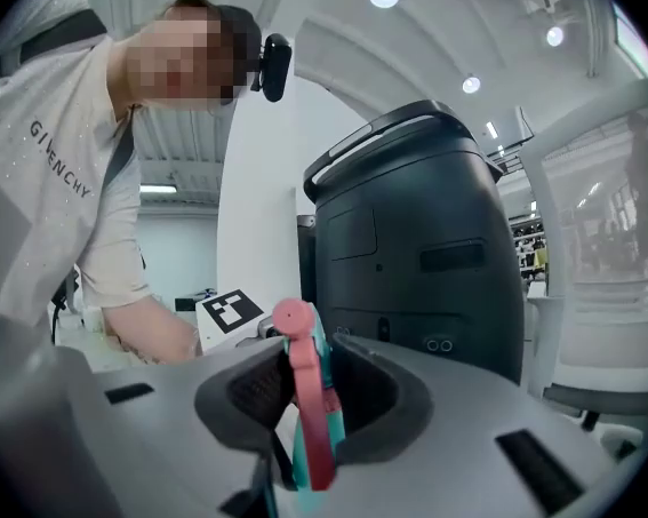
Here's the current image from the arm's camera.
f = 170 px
The distance between the camera and the pink trigger located at [306, 403] comes out to 8.3 cm.
Of the two, the surface at [461, 218] and the surface at [252, 309], the farther is the surface at [461, 218].
Looking at the surface at [200, 152] and the surface at [220, 167], the camera sits closer to the surface at [200, 152].
From the look of it, the surface at [343, 284] is 44.5 cm from the camera.
